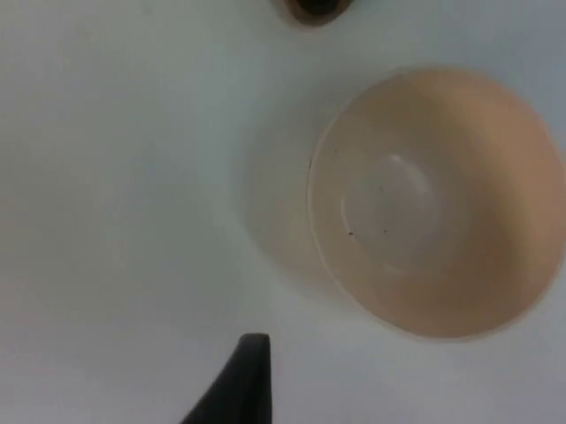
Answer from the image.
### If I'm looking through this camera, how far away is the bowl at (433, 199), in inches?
Somewhere near 13.7in.

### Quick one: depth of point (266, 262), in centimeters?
That's 32.7cm.

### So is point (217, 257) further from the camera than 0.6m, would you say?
No

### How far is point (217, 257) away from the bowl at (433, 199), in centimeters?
My estimate is 14.2cm.

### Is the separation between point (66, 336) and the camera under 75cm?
Yes

